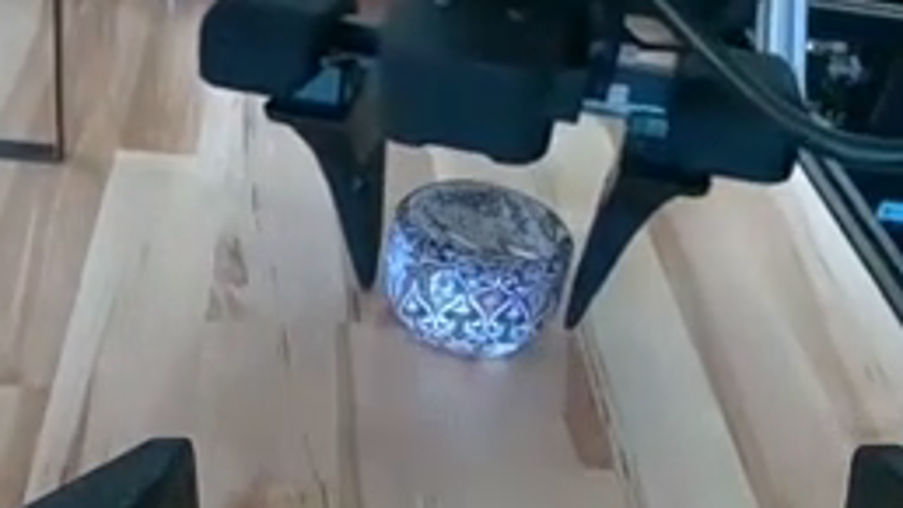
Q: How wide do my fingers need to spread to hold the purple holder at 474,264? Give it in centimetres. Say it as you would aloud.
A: Six centimetres.
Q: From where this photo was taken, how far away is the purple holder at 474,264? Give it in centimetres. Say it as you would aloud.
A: Thirty-seven centimetres.
